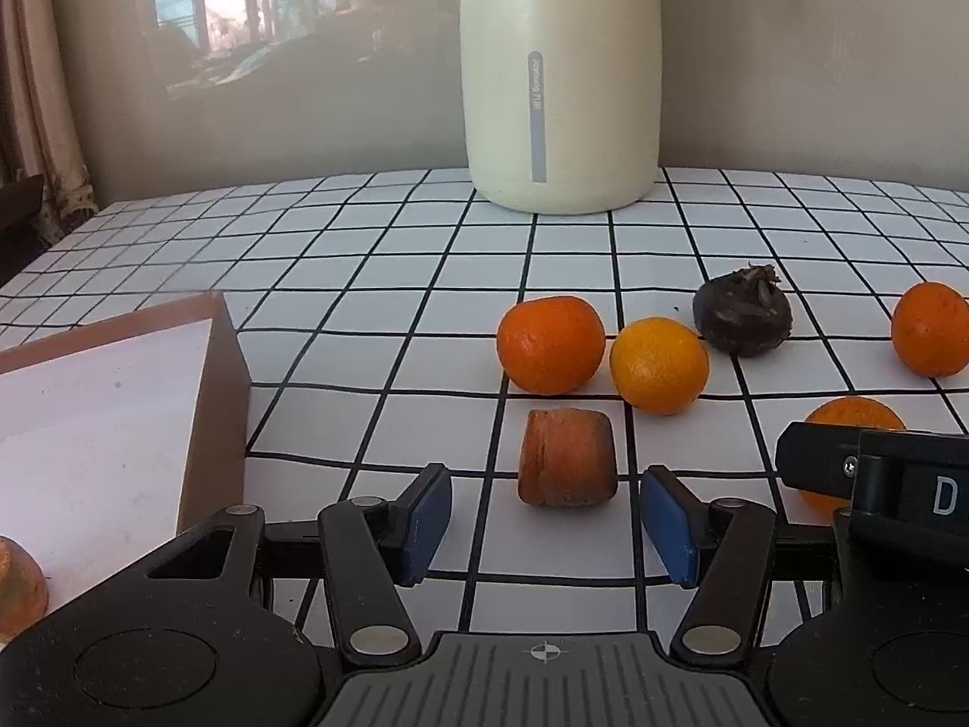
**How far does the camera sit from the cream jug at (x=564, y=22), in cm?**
around 28.9cm

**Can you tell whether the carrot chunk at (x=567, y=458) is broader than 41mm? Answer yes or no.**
no

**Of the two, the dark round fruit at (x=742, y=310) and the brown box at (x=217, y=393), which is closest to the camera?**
the brown box

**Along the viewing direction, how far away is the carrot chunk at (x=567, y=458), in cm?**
around 15.0cm

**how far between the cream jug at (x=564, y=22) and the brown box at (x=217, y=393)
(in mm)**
around 263mm

